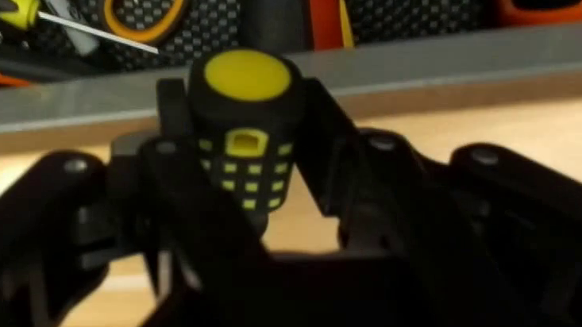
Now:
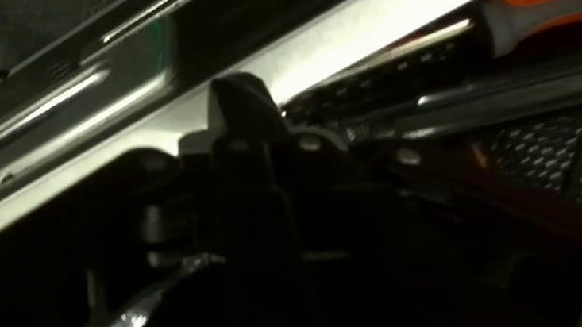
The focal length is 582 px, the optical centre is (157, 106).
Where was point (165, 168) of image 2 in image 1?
on the gripper
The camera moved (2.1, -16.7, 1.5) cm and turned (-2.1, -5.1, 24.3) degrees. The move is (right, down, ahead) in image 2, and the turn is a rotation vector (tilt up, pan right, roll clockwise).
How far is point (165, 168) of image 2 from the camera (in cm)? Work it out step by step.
In image 1: it moves with the camera, so can't triangulate
Depth by eye ≈ 11.7 cm
